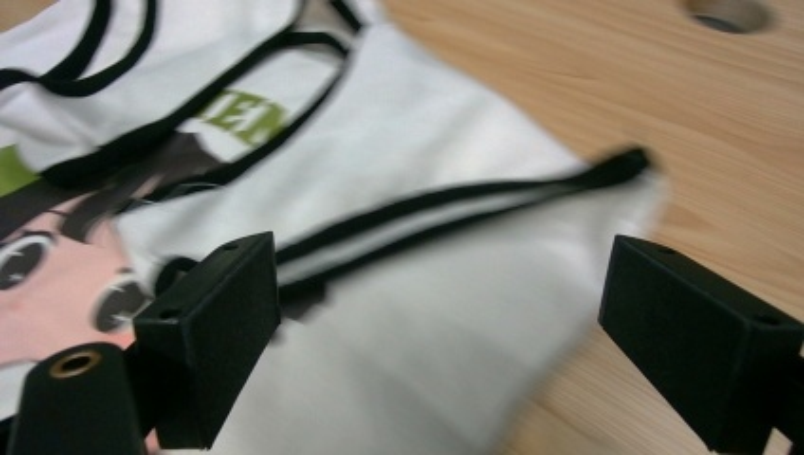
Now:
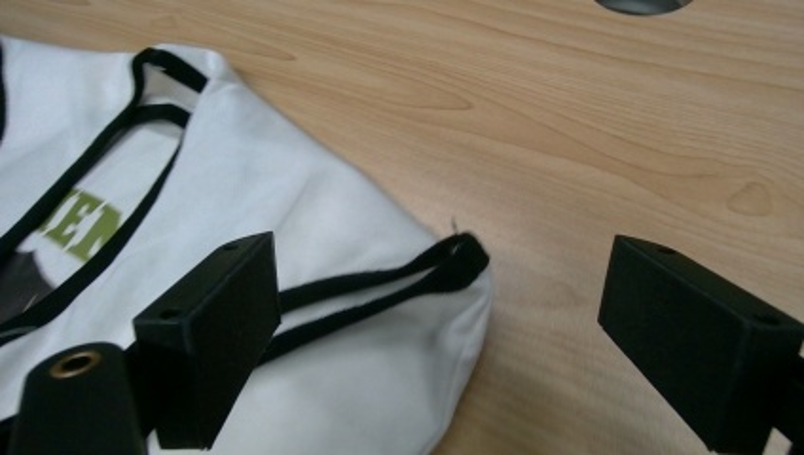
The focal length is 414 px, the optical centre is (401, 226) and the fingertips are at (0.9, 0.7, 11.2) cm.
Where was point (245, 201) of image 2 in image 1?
[417, 111]
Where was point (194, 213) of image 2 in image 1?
[361, 116]
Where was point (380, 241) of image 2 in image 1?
[536, 158]
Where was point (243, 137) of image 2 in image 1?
[412, 61]
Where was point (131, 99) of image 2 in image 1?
[287, 23]
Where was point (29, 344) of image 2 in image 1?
[211, 201]
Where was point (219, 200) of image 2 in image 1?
[391, 107]
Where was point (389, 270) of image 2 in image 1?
[548, 178]
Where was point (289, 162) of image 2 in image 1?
[454, 86]
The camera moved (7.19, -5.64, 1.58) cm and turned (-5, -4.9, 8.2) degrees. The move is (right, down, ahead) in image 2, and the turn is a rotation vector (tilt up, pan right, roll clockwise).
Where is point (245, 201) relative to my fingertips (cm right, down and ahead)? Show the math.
Same point in image 1: (417, 111)
Lens distortion: small
Corrected for the turn = (417, 111) rotated by (5, 4.9, -8.2) degrees = (434, 67)
Disparity in x = 434 - 245 = 189 px
Pixels from centre = 434 - 401 = 33 px
Depth = (focal length * move right - pixels from centre * move ahead) / disparity = (414 * 7.19 - 33 * 1.58) / 189 = (2976.66 - 52.14) / 189 = 2924.52 / 189 = 15.5 cm
Right of the camera = (x - centre x) * depth / focal length = (245 - 401) * 15.5 / 414 = -5.8 cm
Down from the camera = (y - centre y) * depth / focal length = (201 - 226) * 15.5 / 414 = -0.9 cm
Offset = (right, down, depth) - fingertips = (-5.8, -0.9, 15.5) - (0.9, 0.7, 11.2) = (-6.7, -1.6, 4.3) cm
Is that point where the fingertips would close? no
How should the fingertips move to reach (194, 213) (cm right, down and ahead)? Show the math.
Same point in image 1: (361, 116)
Lens distortion: small
Corrected for the turn = (361, 116) rotated by (5, 4.9, -8.2) degrees = (378, 82)
Disparity in x = 378 - 194 = 184 px
Pixels from centre = 378 - 401 = -23 px
Depth = (focal length * move right - pixels from centre * move ahead) / disparity = (414 * 7.19 - (-23) * 1.58) / 184 = (2976.66 - (-36.34)) / 184 = 3013 / 184 = 16.4 cm
Right of the camera = (x - centre x) * depth / focal length = (194 - 401) * 16.4 / 414 = -8.2 cm
Down from the camera = (y - centre y) * depth / focal length = (213 - 226) * 16.4 / 414 = -0.5 cm
Offset = (right, down, depth) - fingertips = (-8.2, -0.5, 16.4) - (0.9, 0.7, 11.2) = (-9.1, -1.2, 5.2) cm
Is that point where the fingertips would close? no
